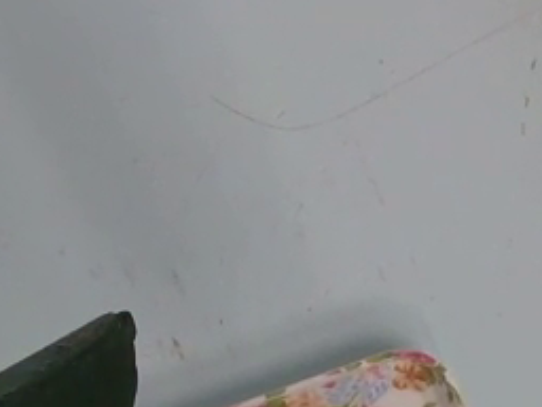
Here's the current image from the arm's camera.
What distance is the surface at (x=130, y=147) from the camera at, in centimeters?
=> 34.9cm
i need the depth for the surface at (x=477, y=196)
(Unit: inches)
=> 13.2in
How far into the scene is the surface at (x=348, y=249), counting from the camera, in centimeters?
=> 34.4cm
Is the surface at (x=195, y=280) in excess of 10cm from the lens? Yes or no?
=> Yes
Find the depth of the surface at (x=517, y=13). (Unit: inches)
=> 12.7in
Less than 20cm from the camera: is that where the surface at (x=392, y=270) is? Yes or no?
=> No
